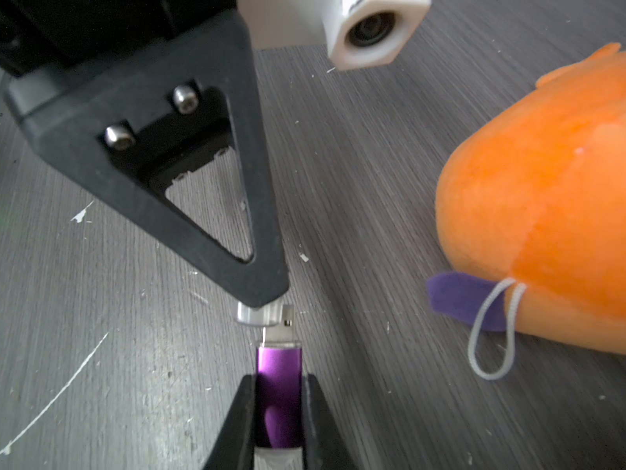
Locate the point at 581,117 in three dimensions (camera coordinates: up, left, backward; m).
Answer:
(0.036, -0.087, -0.098)

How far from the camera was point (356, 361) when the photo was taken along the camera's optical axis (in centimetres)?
14.5

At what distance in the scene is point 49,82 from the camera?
0.061 metres

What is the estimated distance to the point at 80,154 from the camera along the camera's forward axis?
0.209 ft

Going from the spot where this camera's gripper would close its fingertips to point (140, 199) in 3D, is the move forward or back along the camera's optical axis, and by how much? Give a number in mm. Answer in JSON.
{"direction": "back", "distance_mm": 23}

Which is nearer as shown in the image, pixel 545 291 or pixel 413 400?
pixel 545 291

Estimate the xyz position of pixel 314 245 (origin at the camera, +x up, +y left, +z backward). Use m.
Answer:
(-0.007, 0.000, -0.174)

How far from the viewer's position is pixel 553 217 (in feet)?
0.306

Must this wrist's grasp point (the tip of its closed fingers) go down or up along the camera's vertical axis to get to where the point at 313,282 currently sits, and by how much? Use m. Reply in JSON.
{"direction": "up", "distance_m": 0.024}

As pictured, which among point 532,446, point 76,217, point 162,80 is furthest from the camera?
point 76,217

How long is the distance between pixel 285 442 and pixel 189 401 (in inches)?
3.11

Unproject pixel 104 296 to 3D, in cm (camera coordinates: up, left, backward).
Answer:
(-3.8, 13.9, -16.0)

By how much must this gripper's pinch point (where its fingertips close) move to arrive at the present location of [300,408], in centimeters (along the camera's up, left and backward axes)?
(-0.4, -0.6, 0.4)

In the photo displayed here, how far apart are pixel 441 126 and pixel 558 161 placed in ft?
0.437

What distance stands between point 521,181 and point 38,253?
28.9cm

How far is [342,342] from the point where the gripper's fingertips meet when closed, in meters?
0.061

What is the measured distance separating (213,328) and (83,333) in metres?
0.086

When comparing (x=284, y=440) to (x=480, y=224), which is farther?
(x=480, y=224)

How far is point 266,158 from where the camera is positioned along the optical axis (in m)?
0.080

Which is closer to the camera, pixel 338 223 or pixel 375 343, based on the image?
pixel 375 343

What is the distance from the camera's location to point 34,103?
6.0 cm

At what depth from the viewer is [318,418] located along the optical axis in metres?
0.076

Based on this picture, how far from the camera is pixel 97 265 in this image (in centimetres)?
16.9

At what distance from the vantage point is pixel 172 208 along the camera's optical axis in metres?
0.076

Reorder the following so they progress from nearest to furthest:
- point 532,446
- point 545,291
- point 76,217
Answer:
point 545,291 < point 532,446 < point 76,217

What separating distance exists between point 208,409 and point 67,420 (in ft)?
0.267

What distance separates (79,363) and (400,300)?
19.5 cm
